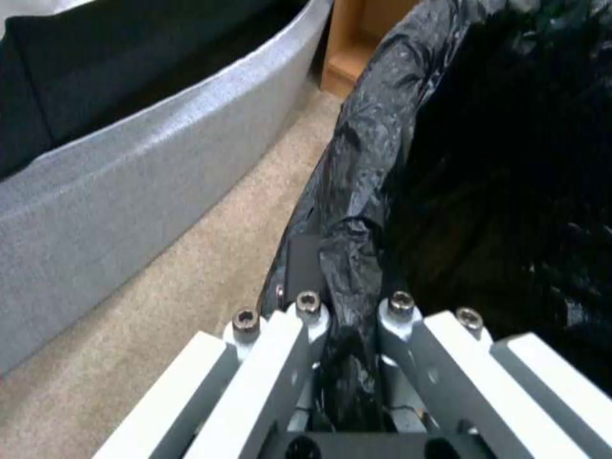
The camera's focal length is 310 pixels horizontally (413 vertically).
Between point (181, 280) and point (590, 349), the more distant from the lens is point (181, 280).
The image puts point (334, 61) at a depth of 87.7 centimeters.
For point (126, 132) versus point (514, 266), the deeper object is point (126, 132).
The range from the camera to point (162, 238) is 49.3 centimeters.
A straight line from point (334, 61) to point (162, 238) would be 61.3 centimeters long.
